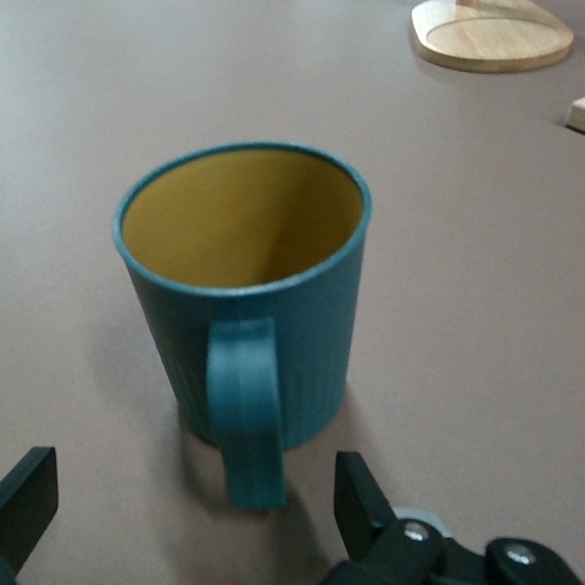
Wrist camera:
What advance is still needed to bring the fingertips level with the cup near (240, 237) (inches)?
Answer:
2.1 inches.
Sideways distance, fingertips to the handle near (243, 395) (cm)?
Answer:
1.4 centimeters to the right.
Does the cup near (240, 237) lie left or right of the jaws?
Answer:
Right.
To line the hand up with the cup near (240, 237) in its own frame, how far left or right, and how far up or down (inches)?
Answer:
0.6 inches to the right, 3.3 inches up.
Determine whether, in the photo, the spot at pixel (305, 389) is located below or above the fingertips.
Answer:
Above.
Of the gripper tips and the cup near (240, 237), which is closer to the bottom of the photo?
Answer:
The gripper tips.
